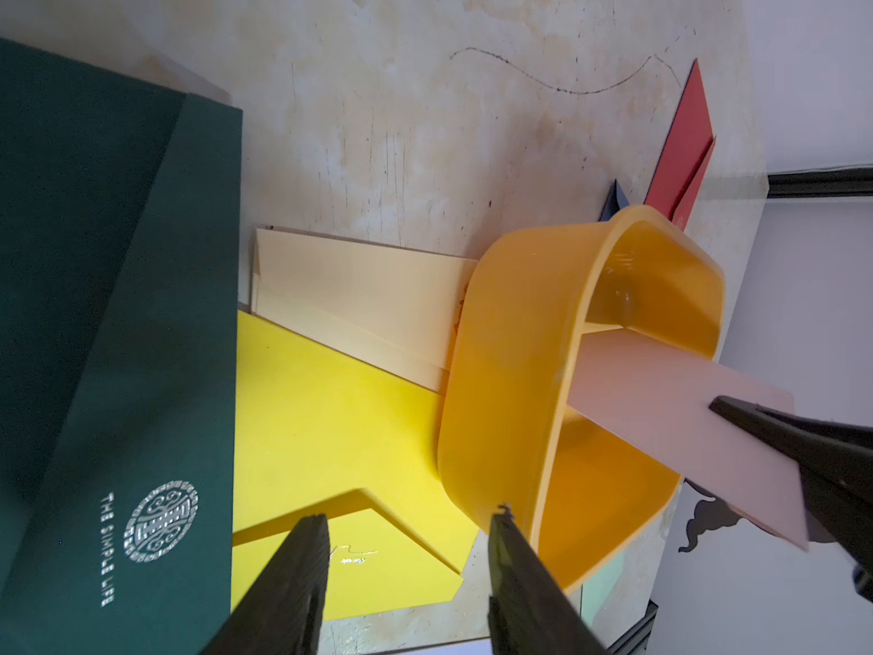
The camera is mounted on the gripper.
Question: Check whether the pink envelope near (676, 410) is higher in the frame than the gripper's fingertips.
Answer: Yes.

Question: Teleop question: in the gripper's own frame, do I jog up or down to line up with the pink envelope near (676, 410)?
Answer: down

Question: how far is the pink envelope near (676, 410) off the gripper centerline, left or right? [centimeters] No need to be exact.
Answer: right 14

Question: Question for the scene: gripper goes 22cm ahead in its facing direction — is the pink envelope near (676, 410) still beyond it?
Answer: No.

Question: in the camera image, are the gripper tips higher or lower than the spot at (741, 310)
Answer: Lower.

